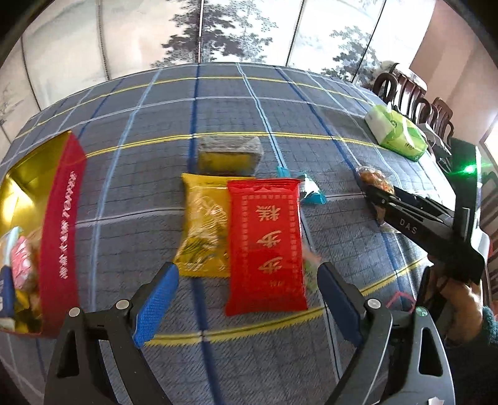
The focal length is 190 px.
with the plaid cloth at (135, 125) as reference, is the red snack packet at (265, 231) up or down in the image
Down
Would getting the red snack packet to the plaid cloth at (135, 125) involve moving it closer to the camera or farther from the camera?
Farther
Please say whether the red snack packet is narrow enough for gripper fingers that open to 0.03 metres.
No
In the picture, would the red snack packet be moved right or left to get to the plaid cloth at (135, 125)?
Left
